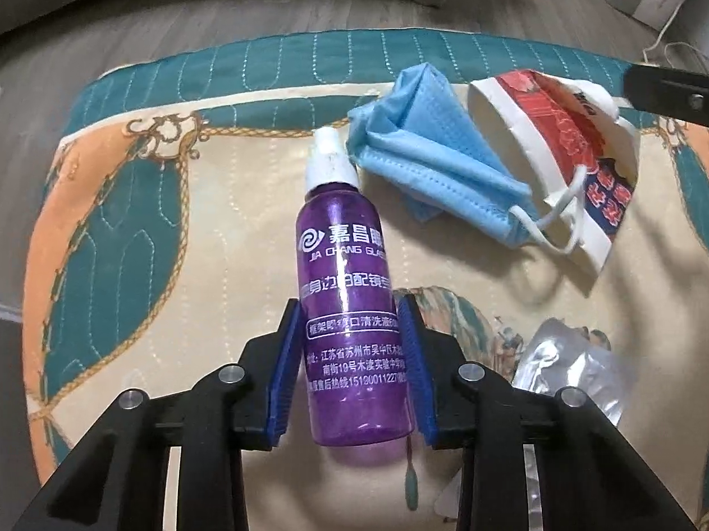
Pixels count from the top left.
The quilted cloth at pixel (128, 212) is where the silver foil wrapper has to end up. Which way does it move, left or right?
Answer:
left
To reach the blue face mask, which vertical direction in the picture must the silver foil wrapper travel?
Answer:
up
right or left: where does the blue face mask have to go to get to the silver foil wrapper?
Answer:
right
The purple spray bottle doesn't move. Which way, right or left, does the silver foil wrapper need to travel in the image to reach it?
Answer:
left
